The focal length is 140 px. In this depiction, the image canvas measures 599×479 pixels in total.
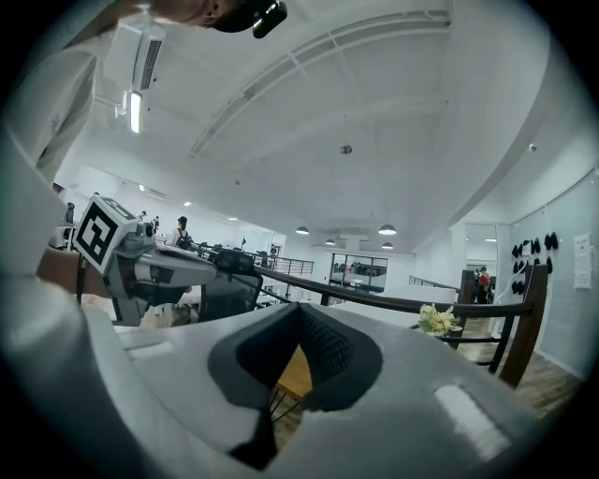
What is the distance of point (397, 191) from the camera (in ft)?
11.020

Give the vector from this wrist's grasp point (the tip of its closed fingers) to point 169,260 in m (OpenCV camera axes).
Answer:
(-0.151, -0.022, 0.026)

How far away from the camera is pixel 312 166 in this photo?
3.300 m

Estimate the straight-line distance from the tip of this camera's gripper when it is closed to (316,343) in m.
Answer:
0.038

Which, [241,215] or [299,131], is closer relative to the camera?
[299,131]

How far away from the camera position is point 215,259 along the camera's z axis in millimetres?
1052

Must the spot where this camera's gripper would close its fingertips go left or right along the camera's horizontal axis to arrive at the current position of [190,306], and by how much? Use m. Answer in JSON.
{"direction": "left", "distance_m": 1.805}

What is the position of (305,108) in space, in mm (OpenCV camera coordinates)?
(90, -2167, 1916)

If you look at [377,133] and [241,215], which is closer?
[377,133]

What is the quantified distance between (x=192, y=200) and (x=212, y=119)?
11.688ft

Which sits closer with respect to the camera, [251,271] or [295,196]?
[251,271]

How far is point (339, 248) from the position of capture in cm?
667.9

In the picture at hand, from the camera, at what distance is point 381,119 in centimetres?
178.6

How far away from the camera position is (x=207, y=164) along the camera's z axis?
10.881 ft

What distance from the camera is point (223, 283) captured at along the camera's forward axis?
1.030 metres

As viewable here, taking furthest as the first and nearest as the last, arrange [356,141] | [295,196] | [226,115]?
[295,196], [356,141], [226,115]

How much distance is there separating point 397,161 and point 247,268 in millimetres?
3479

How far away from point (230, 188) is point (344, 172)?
11.336 ft

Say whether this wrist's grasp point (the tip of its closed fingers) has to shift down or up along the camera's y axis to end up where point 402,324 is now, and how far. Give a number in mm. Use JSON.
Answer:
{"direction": "down", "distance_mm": 1336}

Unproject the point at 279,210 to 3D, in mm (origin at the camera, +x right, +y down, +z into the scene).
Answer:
(-809, -971, 5353)

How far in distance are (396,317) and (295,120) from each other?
3823mm

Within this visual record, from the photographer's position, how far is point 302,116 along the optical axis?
6.820ft

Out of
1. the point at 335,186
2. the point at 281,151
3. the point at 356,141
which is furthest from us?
the point at 335,186

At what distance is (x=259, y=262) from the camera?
19.476 feet

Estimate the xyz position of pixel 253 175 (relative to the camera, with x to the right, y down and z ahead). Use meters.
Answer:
(-1.413, -1.793, 3.922)

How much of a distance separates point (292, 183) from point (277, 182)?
46.3 centimetres

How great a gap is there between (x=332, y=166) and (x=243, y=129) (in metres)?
2.160
